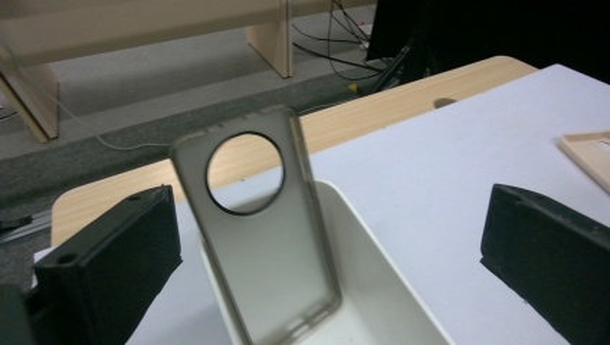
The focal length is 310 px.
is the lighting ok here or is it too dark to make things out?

Lighting is fine on the tabletop, though the black gripper parts and the top right background are quite dark.

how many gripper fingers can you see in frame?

Two black fingers, one on each side.

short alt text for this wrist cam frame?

Translucent phone case standing in a white bin

camera-to-point at (325, 46) minus camera-to-point at (533, 131)? Report lengths in mm. Answer in JSON.

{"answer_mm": 1691}

Please tell me the depth of the case at (265, 245) as seen from the camera. Report lengths in mm. Answer in JSON.

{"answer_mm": 211}

